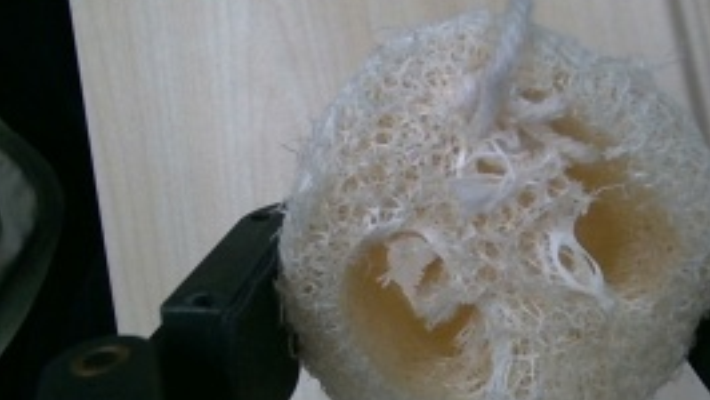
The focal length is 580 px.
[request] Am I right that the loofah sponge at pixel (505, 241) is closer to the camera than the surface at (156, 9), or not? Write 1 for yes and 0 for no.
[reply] 1
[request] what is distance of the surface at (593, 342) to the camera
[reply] 6.6 centimeters.
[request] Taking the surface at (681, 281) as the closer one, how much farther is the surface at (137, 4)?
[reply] 15.5 centimeters.
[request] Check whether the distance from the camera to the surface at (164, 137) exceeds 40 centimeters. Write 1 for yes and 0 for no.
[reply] 0
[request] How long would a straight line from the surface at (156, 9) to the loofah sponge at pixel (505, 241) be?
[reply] 19.3 centimeters.
